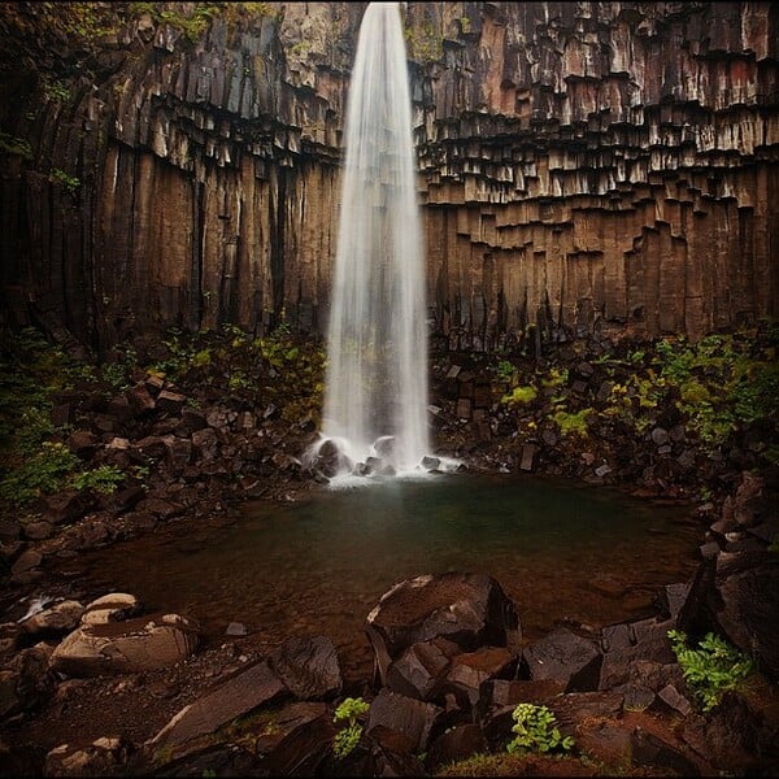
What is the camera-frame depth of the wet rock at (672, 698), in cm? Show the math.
Edge pixels: (662, 688), (689, 714)
True size parallel to the image plane ≈ 29.0 cm
Size in pixels = √((689 - 662)² + (714 - 688)²) = 37 px
Focal length ≈ 480 px
Distance from the camera = focal length · true size / size in pixels = 480 · 29.0 / 37 = 376.2 cm
